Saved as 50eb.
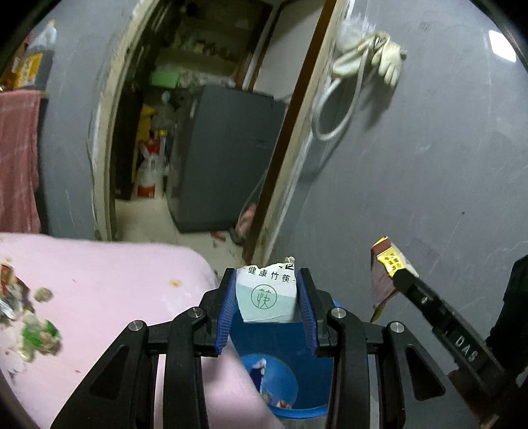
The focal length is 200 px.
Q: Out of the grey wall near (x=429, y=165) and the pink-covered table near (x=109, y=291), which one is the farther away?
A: the grey wall
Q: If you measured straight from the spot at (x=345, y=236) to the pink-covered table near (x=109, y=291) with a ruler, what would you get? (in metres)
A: 0.726 m
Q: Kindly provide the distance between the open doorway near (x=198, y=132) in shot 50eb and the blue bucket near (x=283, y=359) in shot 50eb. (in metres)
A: 0.977 m
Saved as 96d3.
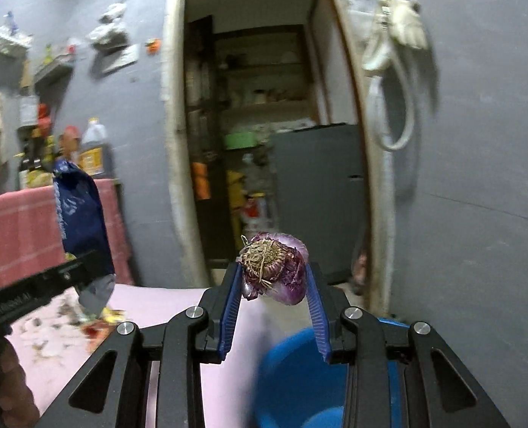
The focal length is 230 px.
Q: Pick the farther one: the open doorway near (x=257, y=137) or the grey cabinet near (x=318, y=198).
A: the open doorway
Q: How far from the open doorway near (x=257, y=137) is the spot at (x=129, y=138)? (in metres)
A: 1.248 m
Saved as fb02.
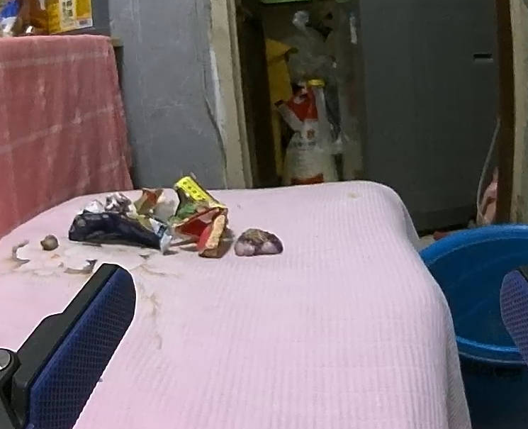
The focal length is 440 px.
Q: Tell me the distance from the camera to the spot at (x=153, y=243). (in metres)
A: 0.414 m
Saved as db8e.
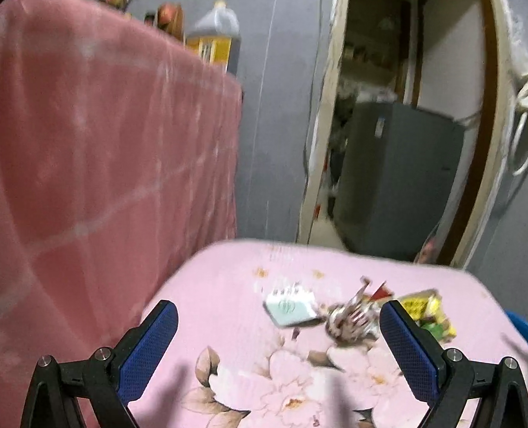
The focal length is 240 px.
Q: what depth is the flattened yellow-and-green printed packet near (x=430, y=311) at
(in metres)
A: 0.161 m
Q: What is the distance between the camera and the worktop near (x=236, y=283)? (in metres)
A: 0.231 m
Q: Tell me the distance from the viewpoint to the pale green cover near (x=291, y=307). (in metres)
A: 0.193 m
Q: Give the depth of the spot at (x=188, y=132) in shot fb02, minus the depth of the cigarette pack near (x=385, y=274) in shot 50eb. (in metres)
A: 0.799 m
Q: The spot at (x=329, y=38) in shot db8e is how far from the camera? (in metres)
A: 0.515 m
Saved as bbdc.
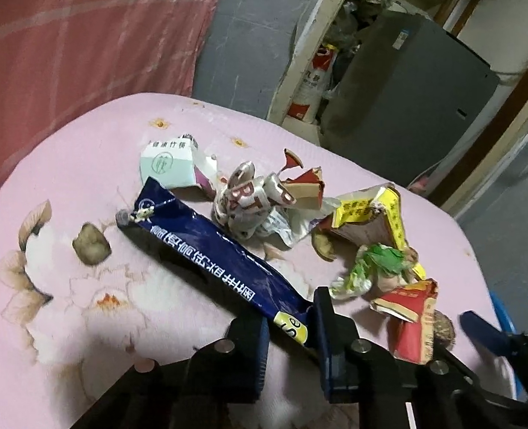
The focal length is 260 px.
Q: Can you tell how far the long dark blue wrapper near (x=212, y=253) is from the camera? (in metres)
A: 0.106 m
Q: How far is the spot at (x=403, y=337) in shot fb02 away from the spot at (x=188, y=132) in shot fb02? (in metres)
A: 0.783 m
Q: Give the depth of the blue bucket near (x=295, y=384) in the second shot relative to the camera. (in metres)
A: 0.331 m
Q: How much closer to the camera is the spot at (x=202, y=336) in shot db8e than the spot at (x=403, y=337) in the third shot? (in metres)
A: 0.096 m
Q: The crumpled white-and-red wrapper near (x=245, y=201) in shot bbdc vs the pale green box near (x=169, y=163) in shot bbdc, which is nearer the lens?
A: the crumpled white-and-red wrapper
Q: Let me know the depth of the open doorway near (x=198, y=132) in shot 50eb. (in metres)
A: 0.864 m
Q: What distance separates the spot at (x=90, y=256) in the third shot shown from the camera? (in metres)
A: 0.396 m
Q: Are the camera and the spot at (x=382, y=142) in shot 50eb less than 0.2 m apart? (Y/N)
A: N
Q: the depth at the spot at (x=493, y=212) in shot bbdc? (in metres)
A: 0.684 m
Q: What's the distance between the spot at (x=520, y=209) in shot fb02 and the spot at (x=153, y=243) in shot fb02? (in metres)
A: 0.952 m
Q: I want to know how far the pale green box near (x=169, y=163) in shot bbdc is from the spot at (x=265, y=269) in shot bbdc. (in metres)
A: 0.086 m
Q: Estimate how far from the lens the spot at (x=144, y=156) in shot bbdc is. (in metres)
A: 0.154 m
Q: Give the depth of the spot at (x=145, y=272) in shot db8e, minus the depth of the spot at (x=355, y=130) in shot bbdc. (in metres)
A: -0.797 m
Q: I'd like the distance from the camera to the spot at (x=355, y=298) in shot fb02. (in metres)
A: 0.300 m
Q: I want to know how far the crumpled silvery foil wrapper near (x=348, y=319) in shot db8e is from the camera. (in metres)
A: 0.165 m
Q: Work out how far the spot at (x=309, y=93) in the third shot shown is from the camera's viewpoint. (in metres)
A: 1.803 m
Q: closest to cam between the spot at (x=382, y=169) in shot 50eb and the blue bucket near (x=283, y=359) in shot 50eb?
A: the blue bucket near (x=283, y=359) in shot 50eb
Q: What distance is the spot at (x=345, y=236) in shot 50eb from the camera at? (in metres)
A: 0.716 m
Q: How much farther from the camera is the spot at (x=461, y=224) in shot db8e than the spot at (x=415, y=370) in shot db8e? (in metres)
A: 0.702 m
